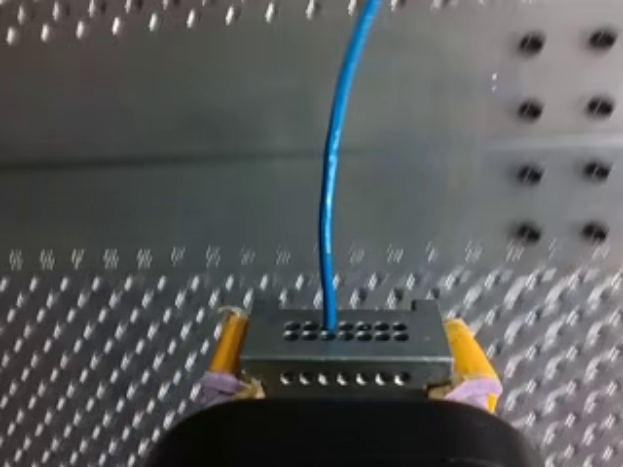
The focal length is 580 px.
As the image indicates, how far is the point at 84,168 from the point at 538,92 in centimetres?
23.5

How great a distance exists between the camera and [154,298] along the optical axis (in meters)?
0.34

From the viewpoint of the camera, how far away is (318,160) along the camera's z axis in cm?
29.6

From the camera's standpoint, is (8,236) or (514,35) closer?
(514,35)

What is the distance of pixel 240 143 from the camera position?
30.3 cm

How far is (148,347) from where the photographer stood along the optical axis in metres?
0.35

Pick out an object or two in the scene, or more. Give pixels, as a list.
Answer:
- connector [343, 355]
- blue cable [326, 195]

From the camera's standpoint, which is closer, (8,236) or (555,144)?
(555,144)

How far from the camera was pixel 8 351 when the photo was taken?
1.206ft

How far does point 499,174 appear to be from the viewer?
0.918 feet

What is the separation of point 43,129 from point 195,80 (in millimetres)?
91

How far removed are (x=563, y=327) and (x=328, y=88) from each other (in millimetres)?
169

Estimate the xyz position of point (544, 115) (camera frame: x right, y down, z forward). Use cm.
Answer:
(10.8, -5.5, 26.9)

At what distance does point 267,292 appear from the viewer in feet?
1.05

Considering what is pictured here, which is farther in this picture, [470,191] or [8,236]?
[8,236]

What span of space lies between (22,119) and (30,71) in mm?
26

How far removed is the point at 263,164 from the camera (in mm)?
303

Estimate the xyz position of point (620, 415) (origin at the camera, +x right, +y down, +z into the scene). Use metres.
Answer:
(0.161, 0.095, 0.298)
